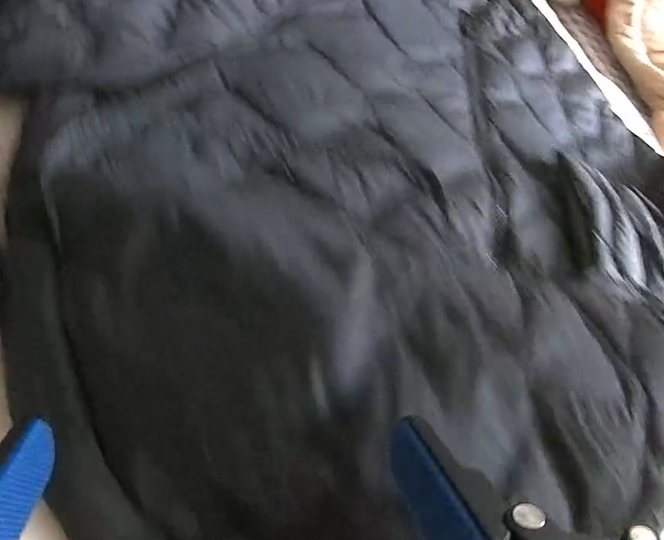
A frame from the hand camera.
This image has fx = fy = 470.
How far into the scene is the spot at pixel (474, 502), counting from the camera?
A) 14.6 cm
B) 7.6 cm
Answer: B
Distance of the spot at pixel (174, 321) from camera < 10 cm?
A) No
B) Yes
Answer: A
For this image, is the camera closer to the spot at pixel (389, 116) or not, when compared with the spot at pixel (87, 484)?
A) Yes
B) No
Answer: B
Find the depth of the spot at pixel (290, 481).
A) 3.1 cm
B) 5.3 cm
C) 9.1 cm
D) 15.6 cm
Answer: D
